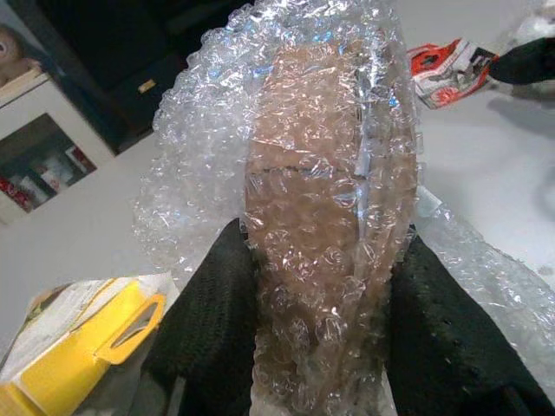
Is the point at [377, 127] more in the foreground than the point at [264, 31]? True or false?
True.
Is the point at [438, 289] at less than 30 millimetres from the camera? True or false?
False.
Which sits closer to the camera, the point at [310, 94] or the point at [472, 185], in this frame?
The point at [310, 94].
